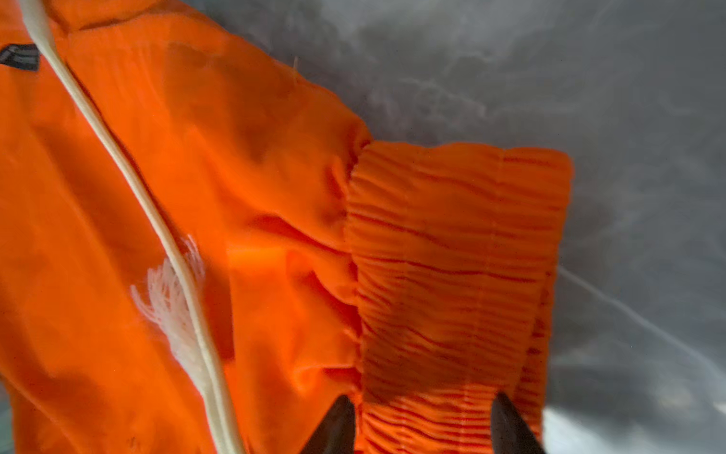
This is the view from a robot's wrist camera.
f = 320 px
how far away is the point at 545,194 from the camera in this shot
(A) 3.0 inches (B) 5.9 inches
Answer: (A) 3.0 inches
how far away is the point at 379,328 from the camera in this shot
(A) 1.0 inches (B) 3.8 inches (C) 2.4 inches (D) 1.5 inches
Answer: (B) 3.8 inches
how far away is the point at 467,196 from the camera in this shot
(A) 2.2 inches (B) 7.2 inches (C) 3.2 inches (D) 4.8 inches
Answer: (C) 3.2 inches
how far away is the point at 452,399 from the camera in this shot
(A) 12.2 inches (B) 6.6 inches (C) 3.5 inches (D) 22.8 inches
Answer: (C) 3.5 inches
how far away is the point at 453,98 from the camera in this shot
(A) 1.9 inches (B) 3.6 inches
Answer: (B) 3.6 inches
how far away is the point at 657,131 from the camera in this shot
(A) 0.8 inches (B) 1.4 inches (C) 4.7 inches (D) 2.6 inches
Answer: (D) 2.6 inches
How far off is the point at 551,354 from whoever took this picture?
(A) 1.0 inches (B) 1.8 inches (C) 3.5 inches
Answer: (C) 3.5 inches
